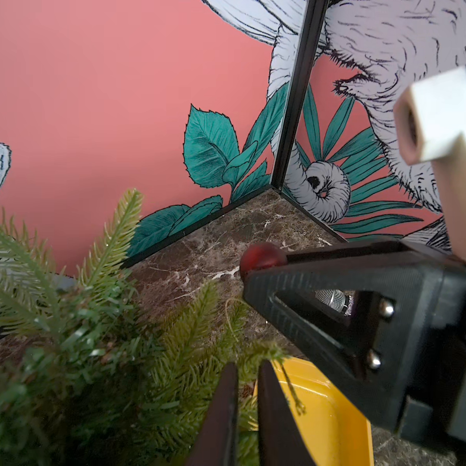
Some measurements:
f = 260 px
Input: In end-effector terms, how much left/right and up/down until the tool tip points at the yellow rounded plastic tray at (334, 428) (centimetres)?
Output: right: 14; down: 35
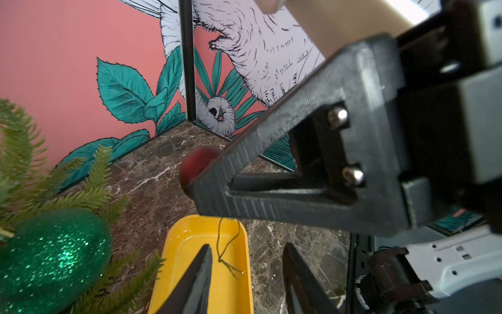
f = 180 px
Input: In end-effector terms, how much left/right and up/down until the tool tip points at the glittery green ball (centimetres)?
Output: left: 11; down: 1
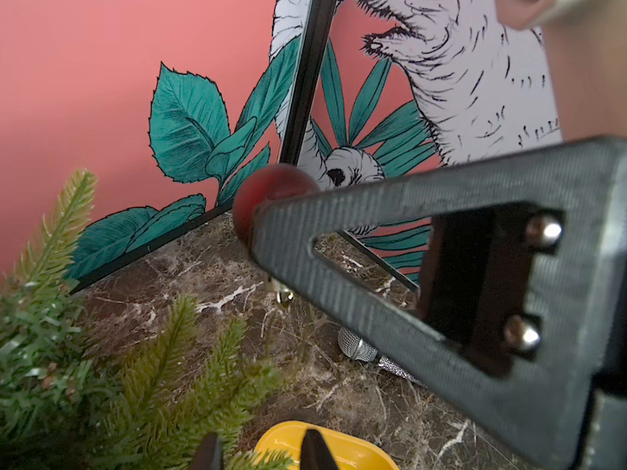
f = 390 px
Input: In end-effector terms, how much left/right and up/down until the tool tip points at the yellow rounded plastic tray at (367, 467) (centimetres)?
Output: right: 12; down: 32
